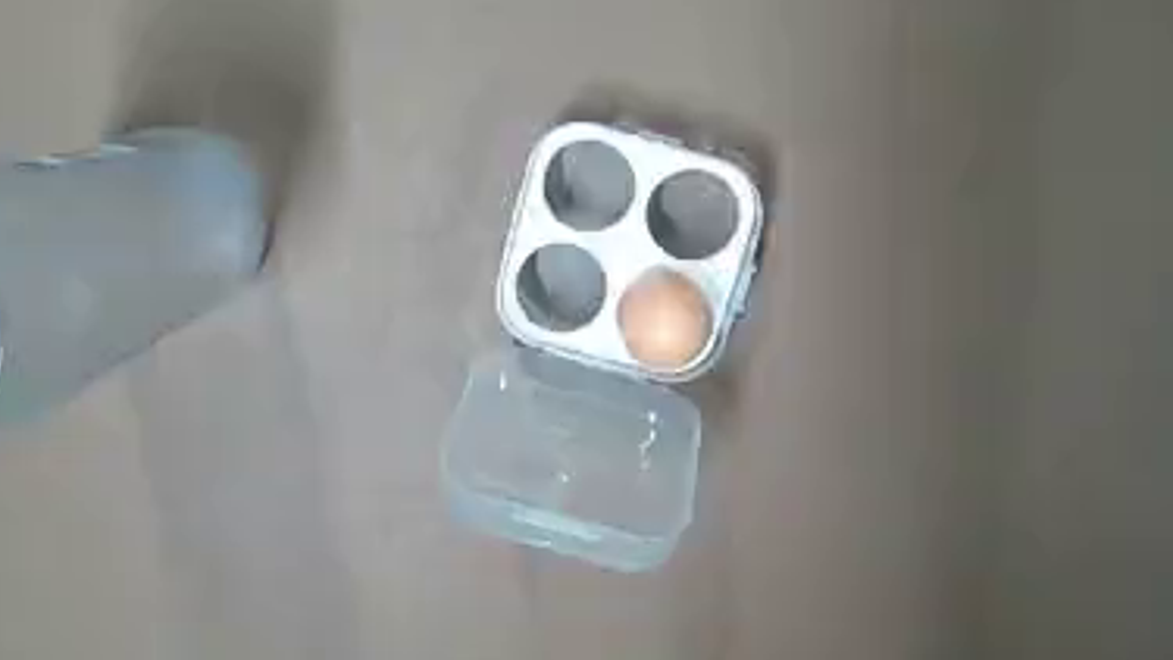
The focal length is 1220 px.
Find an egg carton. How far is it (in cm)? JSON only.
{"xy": [617, 201], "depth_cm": 53.7}
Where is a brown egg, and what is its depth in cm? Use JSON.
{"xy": [664, 311], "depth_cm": 51.7}
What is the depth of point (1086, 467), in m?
0.571
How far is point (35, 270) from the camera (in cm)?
38.0
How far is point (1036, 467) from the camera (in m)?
0.573
